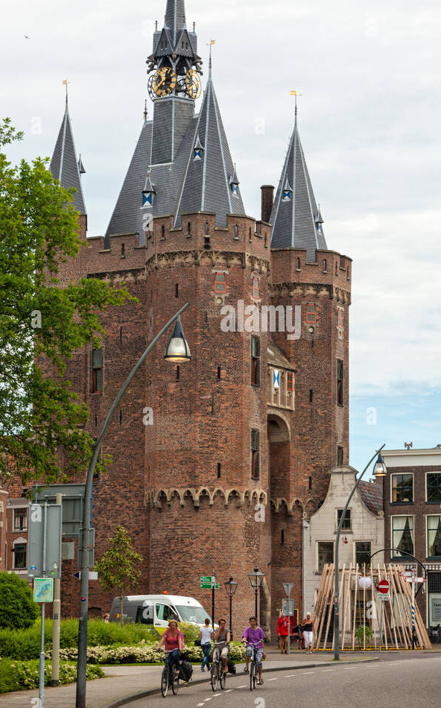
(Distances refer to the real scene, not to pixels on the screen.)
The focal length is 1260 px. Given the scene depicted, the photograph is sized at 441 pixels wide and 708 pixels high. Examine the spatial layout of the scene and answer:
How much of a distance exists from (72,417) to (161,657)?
1397cm

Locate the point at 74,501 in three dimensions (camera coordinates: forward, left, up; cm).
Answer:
(2870, 331, -335)

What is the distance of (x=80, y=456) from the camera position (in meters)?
29.9

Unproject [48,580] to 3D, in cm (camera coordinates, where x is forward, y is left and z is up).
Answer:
(1953, 266, -351)

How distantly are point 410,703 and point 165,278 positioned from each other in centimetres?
4153

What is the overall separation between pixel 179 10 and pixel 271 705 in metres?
56.2

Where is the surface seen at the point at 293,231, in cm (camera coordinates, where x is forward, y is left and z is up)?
(7315, -428, 715)

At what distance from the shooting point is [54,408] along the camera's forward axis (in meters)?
29.8

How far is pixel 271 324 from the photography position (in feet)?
234

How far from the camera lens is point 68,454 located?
1241 inches

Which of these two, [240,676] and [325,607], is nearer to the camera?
[240,676]

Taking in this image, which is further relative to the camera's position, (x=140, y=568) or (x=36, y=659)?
(x=140, y=568)

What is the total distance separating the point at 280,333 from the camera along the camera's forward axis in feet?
233

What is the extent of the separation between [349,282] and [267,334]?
9.22 m

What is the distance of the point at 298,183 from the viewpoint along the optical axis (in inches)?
2958

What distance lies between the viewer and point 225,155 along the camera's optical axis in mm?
66907

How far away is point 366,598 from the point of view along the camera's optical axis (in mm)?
62416

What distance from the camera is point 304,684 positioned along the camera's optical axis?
3063cm

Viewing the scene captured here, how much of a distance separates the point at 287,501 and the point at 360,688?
39.4 m

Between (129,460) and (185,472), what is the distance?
17.1 feet
